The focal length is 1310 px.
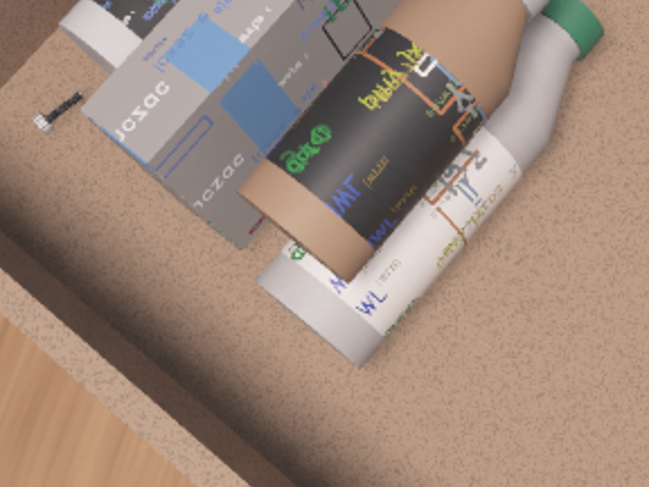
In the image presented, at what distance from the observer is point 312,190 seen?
447mm

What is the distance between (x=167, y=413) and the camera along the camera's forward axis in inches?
16.73

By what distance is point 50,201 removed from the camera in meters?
0.59

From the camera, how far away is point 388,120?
1.471 feet

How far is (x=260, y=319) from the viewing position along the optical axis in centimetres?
55.0

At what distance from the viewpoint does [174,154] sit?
0.49 meters
